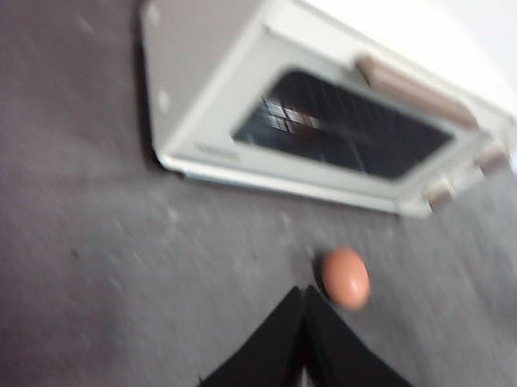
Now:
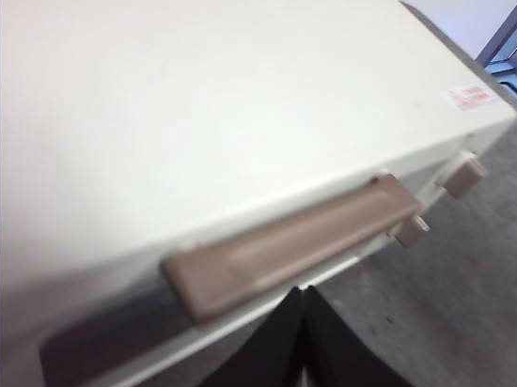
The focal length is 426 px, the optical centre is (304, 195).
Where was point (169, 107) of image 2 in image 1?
[375, 2]
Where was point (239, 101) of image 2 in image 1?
[403, 21]
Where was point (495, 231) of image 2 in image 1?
[492, 264]
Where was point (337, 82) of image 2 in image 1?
[448, 48]
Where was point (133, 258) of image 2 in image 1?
[356, 40]
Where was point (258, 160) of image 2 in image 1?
[411, 44]
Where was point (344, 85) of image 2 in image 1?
[452, 51]
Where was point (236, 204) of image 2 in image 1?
[401, 49]
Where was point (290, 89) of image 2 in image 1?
[426, 34]
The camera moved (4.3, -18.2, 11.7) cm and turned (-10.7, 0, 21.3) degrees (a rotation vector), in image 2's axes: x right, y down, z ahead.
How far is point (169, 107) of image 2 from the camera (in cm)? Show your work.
Same point in image 1: (375, 2)
Lens distortion: small
Without the rotation = (375, 2) rotated by (10.7, 0, -21.3) degrees = (284, -117)
Parallax in y = -117 - 107 = -224 px
Pixels from centre = -117 - 195 = -312 px
Depth = (focal length × move down - pixels from centre × move ahead) / parallax = (426 × (-18.2) - (-312) × 11.7) / (-224) = (-7753.2 - (-3650.4)) / (-224) = -4102.8 / (-224) = 18.3 cm
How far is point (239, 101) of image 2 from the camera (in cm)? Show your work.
Same point in image 1: (403, 21)
Lens distortion: small
Without the rotation = (403, 21) rotated by (10.7, 0, -21.3) degrees = (320, -107)
Parallax in y = -107 - 101 = -208 px
Pixels from centre = -107 - 195 = -302 px
Depth = (focal length × move down - pixels from centre × move ahead) / parallax = (426 × (-18.2) - (-302) × 11.7) / (-208) = (-7753.2 - (-3533.4)) / (-208) = -4219.8 / (-208) = 20.3 cm
